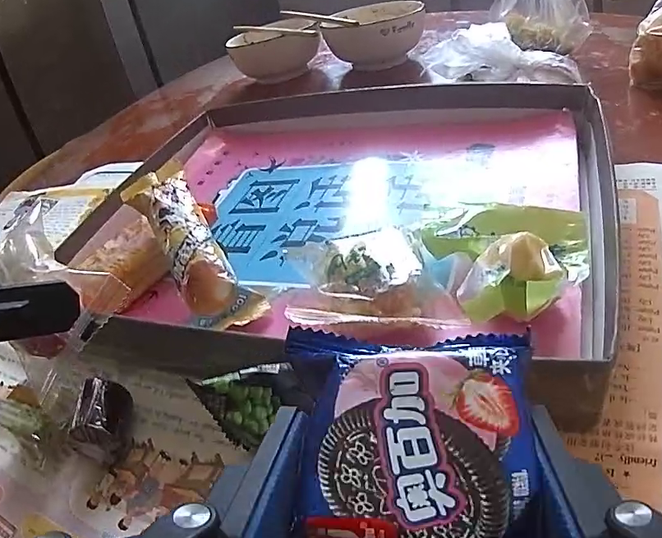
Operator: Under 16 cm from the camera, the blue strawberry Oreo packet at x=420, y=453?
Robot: yes
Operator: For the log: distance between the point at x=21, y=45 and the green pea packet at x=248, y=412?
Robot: 124.0 cm
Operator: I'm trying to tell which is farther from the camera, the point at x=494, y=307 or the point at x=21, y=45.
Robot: the point at x=21, y=45
